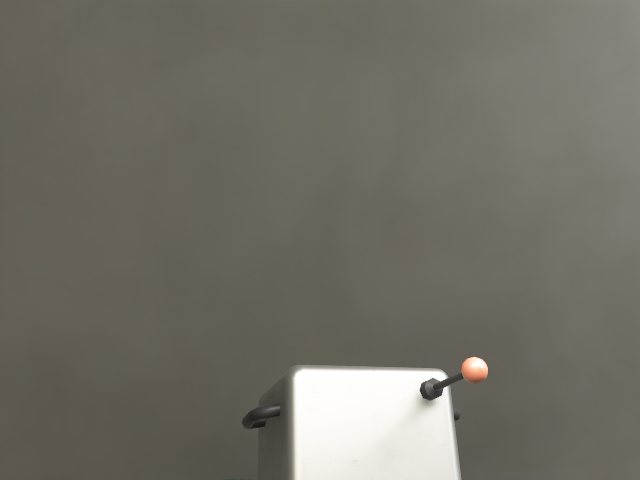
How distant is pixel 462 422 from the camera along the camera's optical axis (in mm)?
1692

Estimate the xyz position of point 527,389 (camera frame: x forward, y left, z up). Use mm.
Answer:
(1696, -577, -416)

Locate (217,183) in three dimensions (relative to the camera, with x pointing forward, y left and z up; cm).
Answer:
(142.3, 23.9, 13.2)

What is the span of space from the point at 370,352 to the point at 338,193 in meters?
0.433

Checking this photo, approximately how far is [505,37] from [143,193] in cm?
92.2

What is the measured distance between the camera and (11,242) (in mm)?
1387

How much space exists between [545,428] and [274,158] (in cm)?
109.1

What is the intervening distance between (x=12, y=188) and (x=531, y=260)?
4.175 feet

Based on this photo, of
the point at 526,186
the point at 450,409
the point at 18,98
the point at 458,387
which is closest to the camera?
the point at 450,409

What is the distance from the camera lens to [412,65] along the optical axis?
4.662 feet

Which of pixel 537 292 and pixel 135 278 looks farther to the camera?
pixel 537 292

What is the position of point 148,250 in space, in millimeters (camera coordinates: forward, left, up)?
(1439, 405, -25)

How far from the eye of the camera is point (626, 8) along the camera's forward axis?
1.463m

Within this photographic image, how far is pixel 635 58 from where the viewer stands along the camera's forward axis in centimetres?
149.8

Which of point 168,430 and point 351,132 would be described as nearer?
point 351,132

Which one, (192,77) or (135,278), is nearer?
(192,77)

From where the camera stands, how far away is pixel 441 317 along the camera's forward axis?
1.599 meters

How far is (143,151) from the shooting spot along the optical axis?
1380 mm

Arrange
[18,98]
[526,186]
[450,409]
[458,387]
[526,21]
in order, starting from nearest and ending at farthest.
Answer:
[450,409] < [18,98] < [526,21] < [526,186] < [458,387]

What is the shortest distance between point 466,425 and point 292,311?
0.606m

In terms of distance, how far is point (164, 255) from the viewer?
1.448 metres

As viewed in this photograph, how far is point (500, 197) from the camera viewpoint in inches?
60.55

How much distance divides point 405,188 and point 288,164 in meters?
0.294
